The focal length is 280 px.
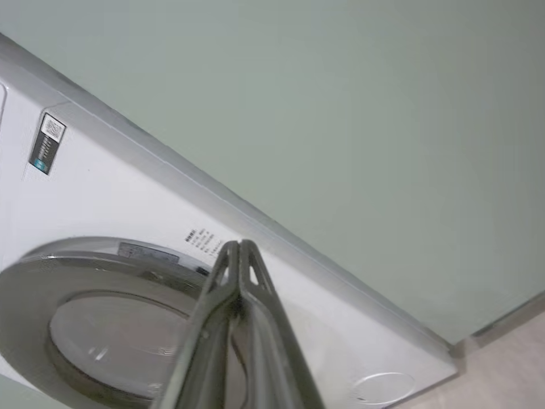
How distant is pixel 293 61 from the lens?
277mm

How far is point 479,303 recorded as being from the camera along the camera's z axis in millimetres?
432

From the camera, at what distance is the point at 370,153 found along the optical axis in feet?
1.056

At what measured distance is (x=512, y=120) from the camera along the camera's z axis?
12.42 inches

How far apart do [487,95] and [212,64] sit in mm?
273

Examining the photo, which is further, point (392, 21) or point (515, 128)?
point (515, 128)

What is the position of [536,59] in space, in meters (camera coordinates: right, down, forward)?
(0.251, -0.138, 0.291)

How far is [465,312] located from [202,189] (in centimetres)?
43.3

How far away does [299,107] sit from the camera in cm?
29.6

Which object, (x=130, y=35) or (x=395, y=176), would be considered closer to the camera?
(x=130, y=35)

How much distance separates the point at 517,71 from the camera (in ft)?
0.967

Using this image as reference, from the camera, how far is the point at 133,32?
25.6 cm

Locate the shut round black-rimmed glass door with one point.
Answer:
(102, 335)

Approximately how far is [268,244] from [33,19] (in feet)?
1.108

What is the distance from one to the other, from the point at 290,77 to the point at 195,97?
0.097 metres

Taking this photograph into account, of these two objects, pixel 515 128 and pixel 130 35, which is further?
pixel 515 128

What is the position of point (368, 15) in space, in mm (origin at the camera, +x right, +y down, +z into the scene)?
(84, -166, 266)

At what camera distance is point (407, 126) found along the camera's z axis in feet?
1.022
